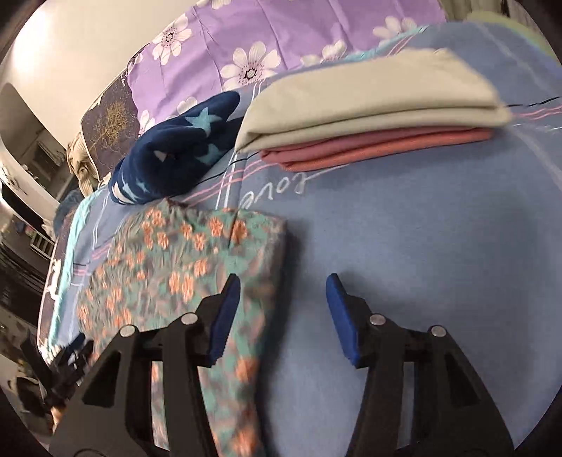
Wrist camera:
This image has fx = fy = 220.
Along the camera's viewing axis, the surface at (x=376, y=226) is 12 cm out.
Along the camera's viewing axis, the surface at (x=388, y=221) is 12 cm out.
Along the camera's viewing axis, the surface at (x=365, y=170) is 15 cm out.
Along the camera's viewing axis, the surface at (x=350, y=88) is 14 cm out.
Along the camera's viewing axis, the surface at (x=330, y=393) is 8 cm out.
